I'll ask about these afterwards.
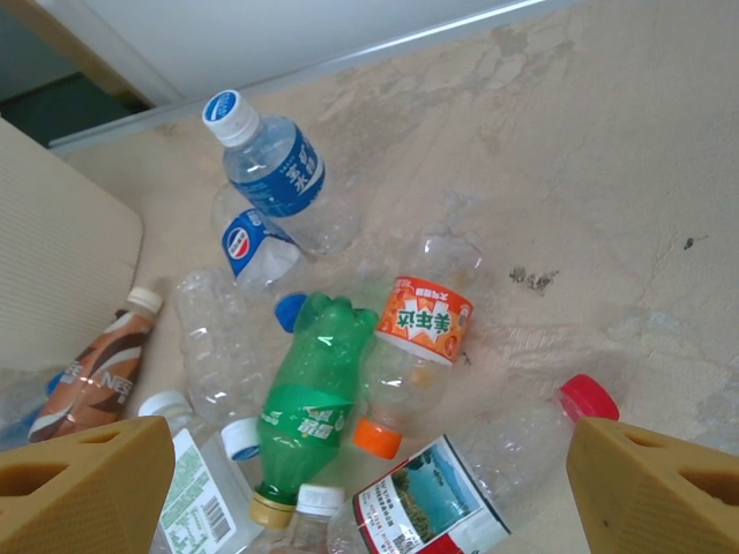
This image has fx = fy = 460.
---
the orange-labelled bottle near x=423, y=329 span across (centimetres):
5.4
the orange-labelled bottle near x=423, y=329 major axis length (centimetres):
15.5
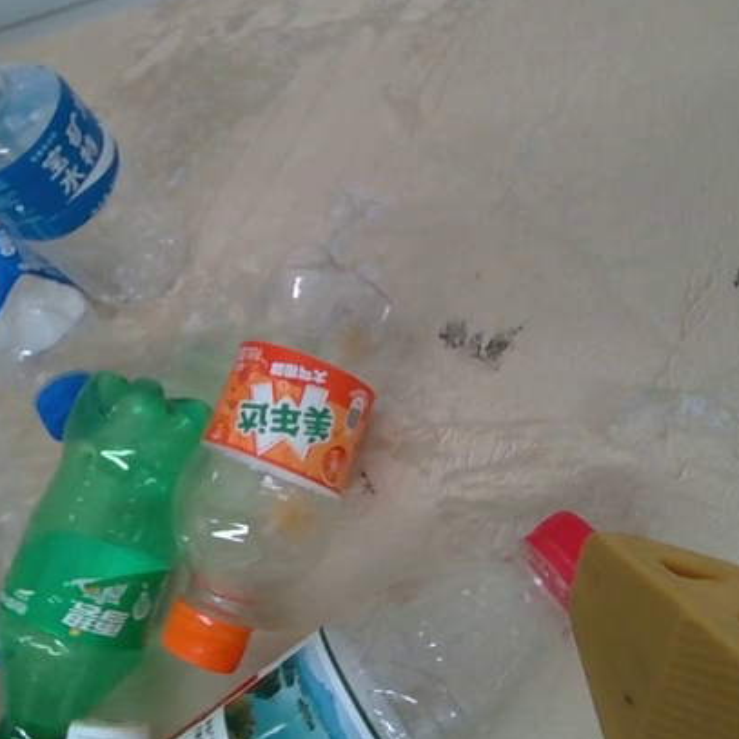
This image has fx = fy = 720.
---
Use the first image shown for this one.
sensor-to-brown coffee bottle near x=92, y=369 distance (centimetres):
41.5
